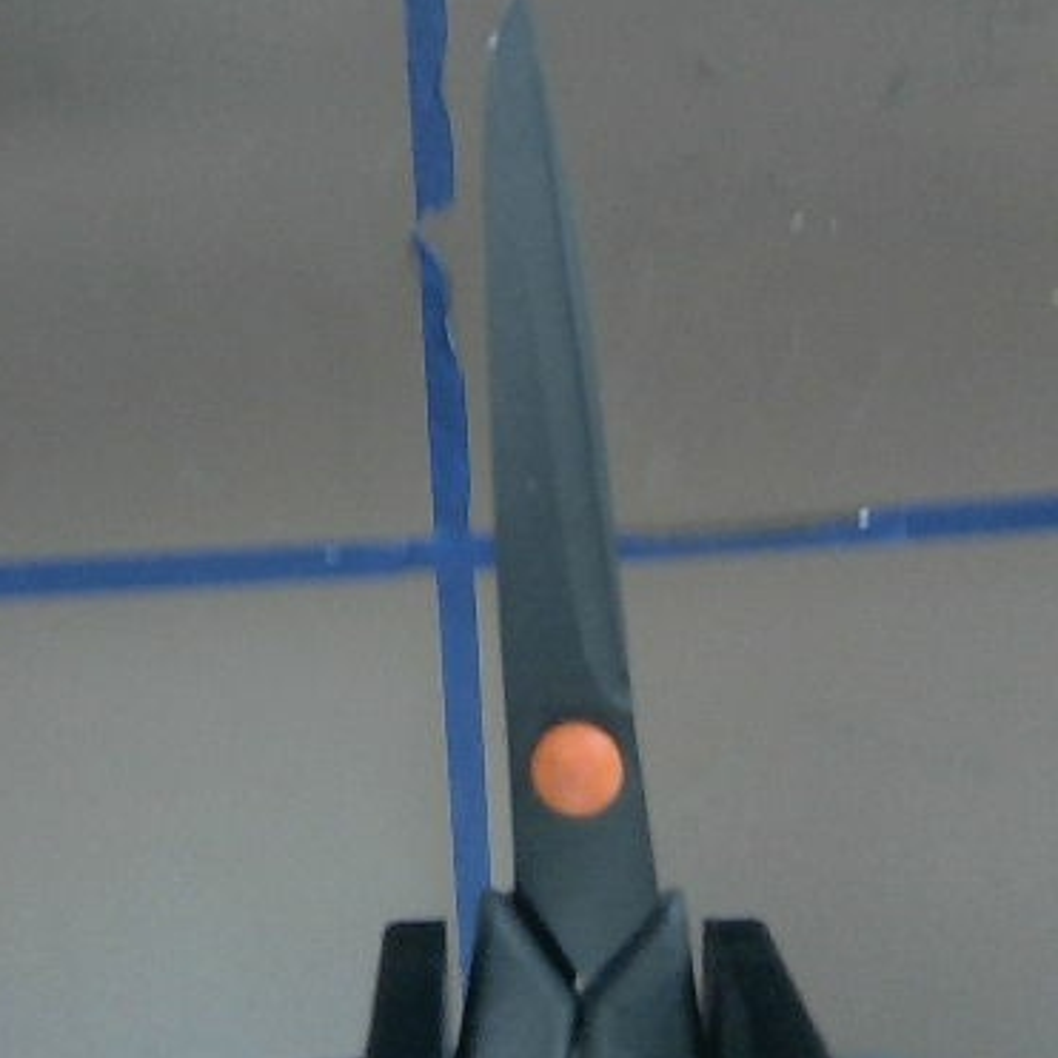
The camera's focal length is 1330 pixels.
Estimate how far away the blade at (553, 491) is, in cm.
14.8
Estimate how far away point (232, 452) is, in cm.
33.0
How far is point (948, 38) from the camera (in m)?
0.322
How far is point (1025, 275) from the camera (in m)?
0.334
